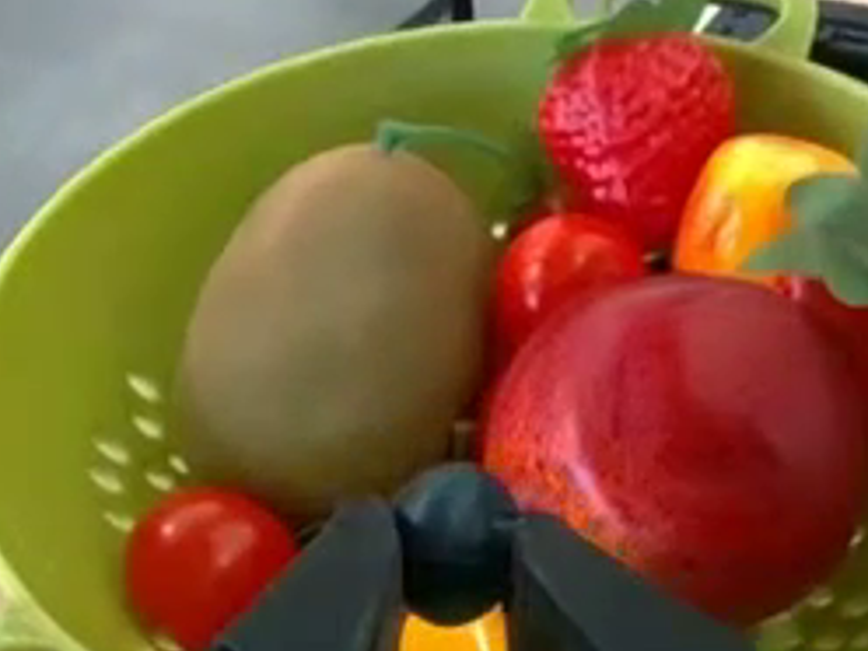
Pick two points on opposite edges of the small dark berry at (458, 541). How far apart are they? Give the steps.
Actual size ≈ 1.5 cm
Opposite edges: (458, 463), (458, 624)
Apparent size = 624 - 463 = 161 px
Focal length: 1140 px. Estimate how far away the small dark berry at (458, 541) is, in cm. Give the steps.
Distance from the camera = focal length * actual size / apparent size = 1140 * 1.5 / 161 = 10.6 cm
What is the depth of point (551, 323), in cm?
15.5
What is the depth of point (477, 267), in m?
0.17
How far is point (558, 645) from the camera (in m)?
0.08
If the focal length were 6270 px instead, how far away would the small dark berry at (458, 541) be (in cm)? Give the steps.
Distance from the camera = focal length * actual size / apparent size = 6270 * 1.5 / 161 = 58.4 cm
